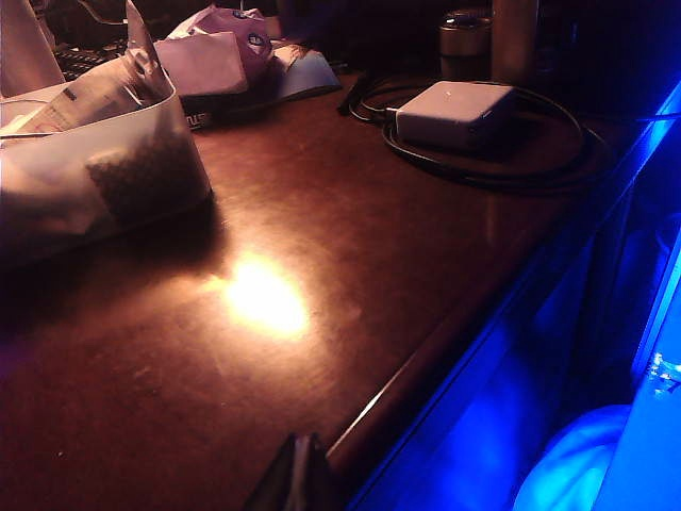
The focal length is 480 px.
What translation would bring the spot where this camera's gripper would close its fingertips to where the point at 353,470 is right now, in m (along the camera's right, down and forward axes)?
(0.012, 0.053, 0.106)

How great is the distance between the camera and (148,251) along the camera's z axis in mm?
351

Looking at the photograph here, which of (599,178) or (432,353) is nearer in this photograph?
(432,353)

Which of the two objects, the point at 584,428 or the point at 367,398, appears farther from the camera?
the point at 584,428

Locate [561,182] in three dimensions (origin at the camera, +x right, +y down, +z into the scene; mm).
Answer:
(154, -51, 349)

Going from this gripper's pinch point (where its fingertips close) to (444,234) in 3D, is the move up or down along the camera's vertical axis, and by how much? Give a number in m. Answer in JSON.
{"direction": "up", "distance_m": 0.050}

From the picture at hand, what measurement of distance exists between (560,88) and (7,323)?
0.490 m

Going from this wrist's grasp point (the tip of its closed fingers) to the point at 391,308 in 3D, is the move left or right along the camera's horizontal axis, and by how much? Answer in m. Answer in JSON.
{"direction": "right", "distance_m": 0.034}

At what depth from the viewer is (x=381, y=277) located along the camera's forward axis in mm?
292

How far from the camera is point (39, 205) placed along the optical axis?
345 mm

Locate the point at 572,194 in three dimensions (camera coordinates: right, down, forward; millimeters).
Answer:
(157, -42, 338)

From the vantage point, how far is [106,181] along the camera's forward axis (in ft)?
1.170

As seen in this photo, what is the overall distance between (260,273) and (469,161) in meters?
0.195

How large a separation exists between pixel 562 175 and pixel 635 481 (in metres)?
0.206

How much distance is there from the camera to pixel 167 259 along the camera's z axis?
339mm

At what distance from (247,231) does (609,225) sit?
0.681 m

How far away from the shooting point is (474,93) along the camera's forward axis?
432 mm

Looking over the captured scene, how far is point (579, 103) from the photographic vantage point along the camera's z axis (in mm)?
444

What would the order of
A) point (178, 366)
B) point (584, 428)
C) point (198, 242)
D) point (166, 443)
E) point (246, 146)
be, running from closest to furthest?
point (166, 443), point (178, 366), point (198, 242), point (246, 146), point (584, 428)

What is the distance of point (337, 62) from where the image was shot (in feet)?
2.153

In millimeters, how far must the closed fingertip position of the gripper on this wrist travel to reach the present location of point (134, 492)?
147

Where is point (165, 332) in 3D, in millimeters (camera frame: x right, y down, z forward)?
(-104, 45, 278)

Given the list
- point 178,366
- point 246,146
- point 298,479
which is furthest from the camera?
point 246,146

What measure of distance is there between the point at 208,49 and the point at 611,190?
42.5 centimetres

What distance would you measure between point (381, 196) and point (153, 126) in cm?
17.4

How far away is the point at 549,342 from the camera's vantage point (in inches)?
31.89

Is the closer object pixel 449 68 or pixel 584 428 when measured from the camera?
pixel 449 68
